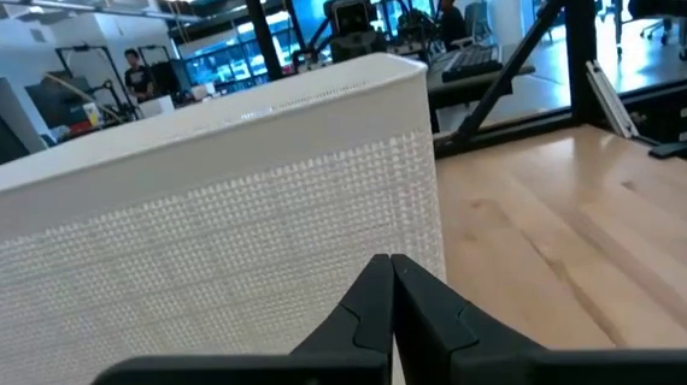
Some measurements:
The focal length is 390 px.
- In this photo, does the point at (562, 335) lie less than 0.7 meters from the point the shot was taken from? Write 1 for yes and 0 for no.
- 1
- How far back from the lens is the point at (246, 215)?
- 0.207 meters.
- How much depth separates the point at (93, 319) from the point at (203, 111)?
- 0.230 meters.
